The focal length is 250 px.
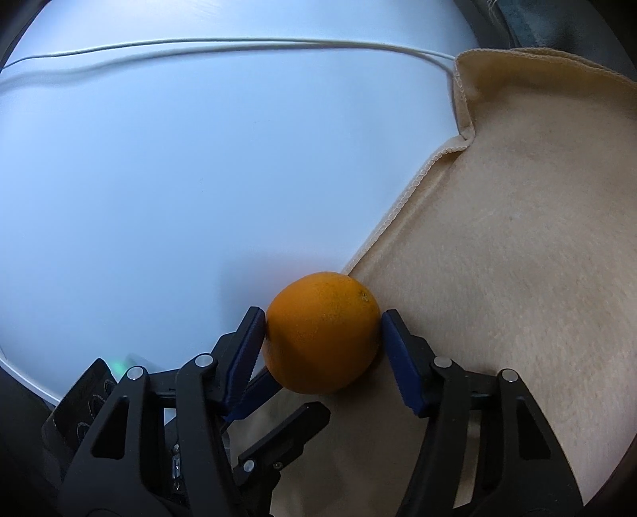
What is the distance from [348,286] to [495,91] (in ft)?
0.46

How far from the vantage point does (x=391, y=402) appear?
0.314 ft

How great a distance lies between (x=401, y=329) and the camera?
93 millimetres

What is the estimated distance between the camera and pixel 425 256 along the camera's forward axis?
0.11 metres

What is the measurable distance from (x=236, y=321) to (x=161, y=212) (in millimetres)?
80

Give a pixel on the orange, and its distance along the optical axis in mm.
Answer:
(323, 334), 103 mm

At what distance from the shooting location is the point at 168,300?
0.393 ft

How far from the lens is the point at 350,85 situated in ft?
0.30

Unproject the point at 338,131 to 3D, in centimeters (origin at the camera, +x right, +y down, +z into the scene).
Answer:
(0.8, -5.5, 10.2)

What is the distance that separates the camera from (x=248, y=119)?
0.09 m

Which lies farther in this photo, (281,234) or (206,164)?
(281,234)

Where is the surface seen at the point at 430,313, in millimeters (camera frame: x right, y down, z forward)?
(49, 28, 100)

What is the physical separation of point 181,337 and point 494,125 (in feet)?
0.75

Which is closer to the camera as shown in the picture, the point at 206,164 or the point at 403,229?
the point at 206,164

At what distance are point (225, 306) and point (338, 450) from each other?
4.17 inches

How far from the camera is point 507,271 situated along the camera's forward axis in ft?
0.25

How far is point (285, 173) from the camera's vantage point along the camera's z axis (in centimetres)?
10.6
